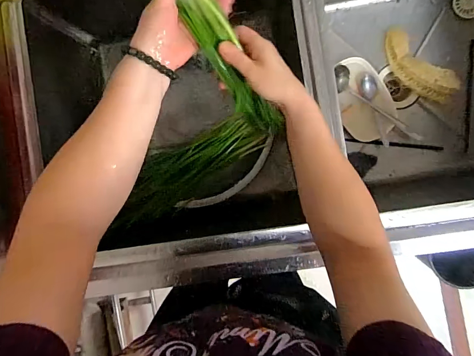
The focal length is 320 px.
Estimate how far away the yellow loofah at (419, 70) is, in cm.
75.1
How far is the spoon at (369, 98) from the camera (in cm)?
75.9
